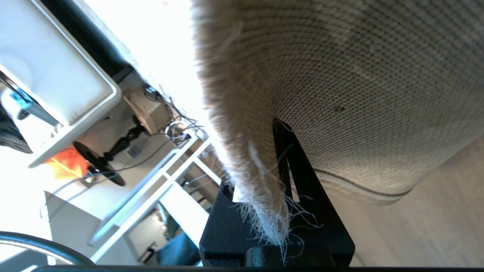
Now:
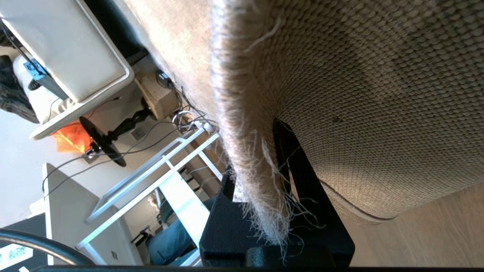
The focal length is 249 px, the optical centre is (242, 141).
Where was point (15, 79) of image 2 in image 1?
[4, 112]
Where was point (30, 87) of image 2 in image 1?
[19, 117]
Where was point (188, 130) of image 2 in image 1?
[182, 140]
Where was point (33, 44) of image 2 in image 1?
[17, 73]
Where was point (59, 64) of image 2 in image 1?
[45, 90]
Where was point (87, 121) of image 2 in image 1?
[81, 145]
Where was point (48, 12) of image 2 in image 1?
[28, 40]
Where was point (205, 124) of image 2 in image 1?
[198, 132]
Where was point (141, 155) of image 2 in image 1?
[138, 171]
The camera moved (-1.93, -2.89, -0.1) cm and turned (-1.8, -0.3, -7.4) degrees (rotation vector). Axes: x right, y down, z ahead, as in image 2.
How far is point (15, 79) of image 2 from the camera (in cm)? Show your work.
Same point in image 1: (4, 112)
Lens distortion: small
Corrected for the turn = (4, 112) rotated by (1.8, 0.3, 7.4) degrees = (11, 74)
Disparity in y = 74 - 79 = -5 px, too small to triangulate
Estimated depth ~ 137.9 cm
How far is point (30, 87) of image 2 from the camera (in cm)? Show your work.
Same point in image 1: (19, 117)
Lens distortion: small
Corrected for the turn = (19, 117) rotated by (1.8, 0.3, 7.4) degrees = (26, 81)
Disparity in y = 81 - 87 = -6 px, too small to triangulate
Estimated depth ~ 119.5 cm
